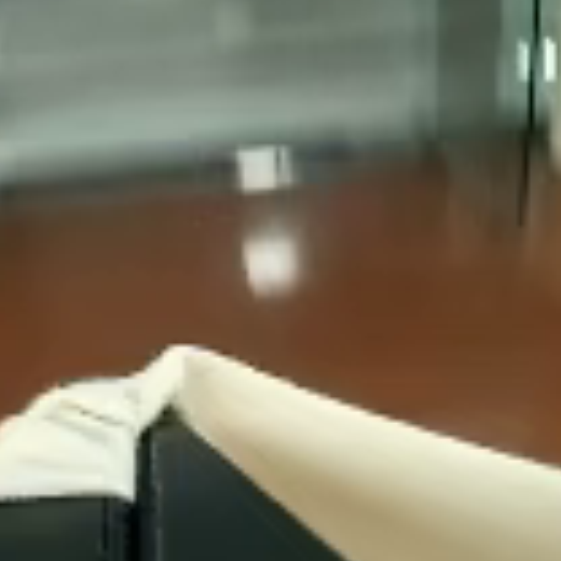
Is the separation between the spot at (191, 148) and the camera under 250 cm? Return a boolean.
True
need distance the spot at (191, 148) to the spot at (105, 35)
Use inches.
7.2 in
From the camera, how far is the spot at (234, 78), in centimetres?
156.7 cm
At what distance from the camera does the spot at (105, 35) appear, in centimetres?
150.9 cm
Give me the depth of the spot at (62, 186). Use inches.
62.3 in
